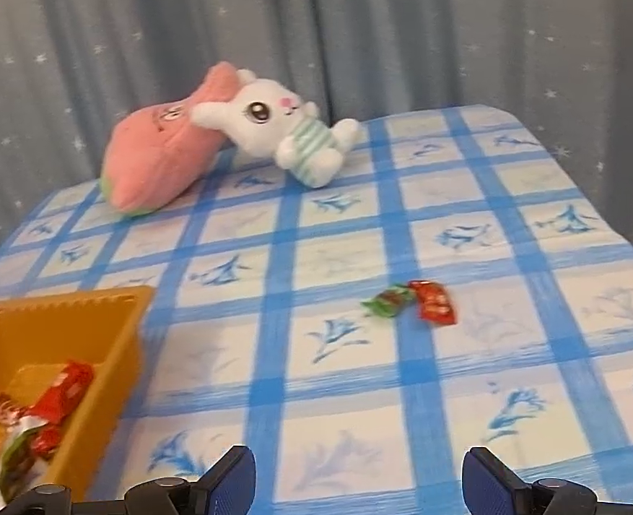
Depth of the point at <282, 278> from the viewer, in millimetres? 517 mm
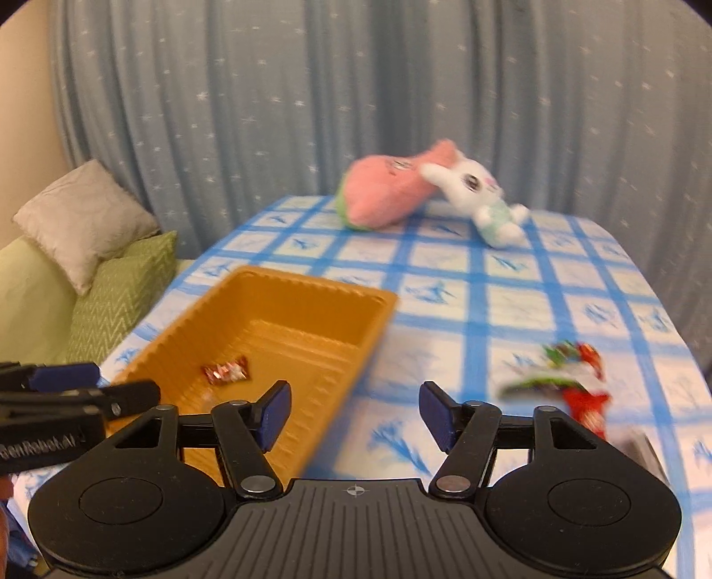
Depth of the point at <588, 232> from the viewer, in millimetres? 575 mm
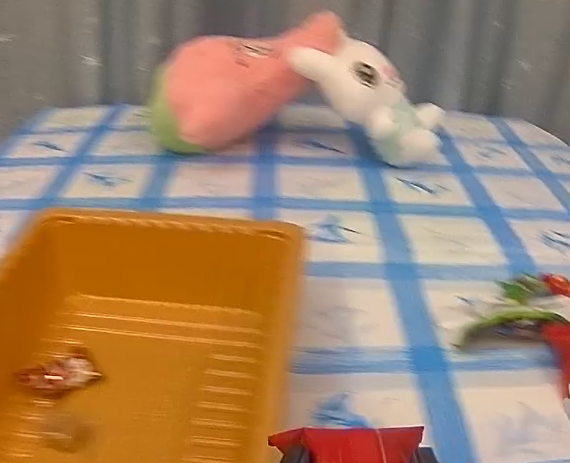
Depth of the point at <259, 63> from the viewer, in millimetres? 648 mm
